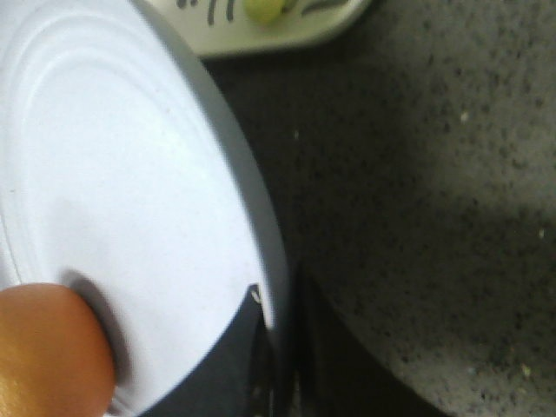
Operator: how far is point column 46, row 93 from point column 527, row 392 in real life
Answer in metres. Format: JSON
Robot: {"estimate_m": 0.199}
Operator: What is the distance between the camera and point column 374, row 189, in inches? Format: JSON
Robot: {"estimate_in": 6.3}
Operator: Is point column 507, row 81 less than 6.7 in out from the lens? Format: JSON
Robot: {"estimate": true}
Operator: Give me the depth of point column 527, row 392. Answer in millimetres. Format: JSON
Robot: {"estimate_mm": 134}
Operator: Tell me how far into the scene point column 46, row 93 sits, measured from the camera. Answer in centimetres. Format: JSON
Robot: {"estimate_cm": 16.9}
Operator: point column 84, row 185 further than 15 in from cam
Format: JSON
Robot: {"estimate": false}
